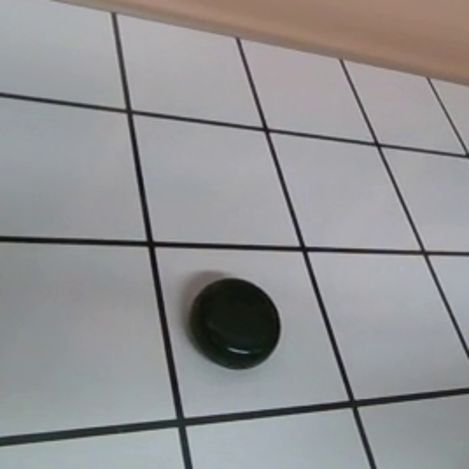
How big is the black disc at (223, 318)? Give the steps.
Actual size: about 4.9 cm
Edges: (193, 303), (278, 345)
Apparent size = sqrt((278 - 193)^2 + (345 - 303)^2) = 95 px
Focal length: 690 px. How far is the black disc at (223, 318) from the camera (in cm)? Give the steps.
Depth = focal length * actual size / apparent size = 690 * 4.9 / 95 = 35.6 cm
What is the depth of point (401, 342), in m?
0.423
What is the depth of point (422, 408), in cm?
39.7
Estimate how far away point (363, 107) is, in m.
0.572
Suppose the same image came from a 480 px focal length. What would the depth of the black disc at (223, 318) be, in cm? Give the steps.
Depth = focal length * actual size / apparent size = 480 * 4.9 / 95 = 24.8 cm
